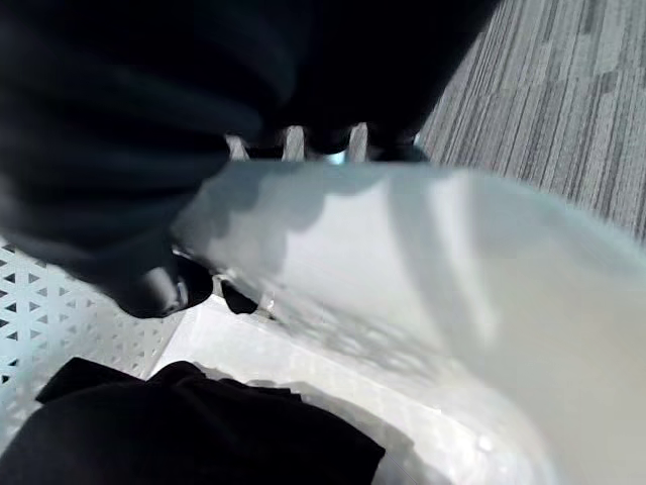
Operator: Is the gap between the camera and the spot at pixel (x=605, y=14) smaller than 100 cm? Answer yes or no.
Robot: Yes
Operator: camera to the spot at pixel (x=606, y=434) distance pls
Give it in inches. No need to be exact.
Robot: About 4 in.
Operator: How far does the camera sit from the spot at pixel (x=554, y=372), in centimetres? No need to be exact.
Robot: The spot at pixel (x=554, y=372) sits about 9 cm away.
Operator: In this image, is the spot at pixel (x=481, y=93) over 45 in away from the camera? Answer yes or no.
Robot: No
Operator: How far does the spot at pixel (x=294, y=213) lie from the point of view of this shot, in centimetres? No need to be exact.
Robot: Its depth is about 8 cm.
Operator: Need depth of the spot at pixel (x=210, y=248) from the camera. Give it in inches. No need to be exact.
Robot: It's 4 in away.
